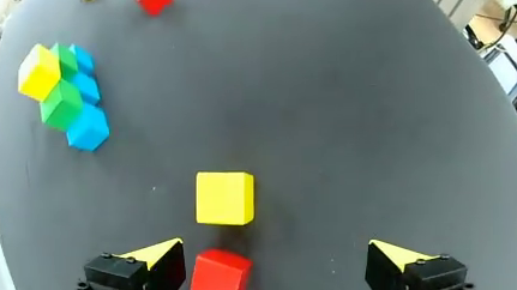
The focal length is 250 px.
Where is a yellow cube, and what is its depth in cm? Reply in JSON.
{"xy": [223, 193], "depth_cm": 14.8}
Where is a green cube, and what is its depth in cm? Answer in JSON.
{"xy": [61, 107], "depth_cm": 14.7}
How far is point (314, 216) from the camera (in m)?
0.166
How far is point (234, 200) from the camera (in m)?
0.146
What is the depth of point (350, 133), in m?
0.172
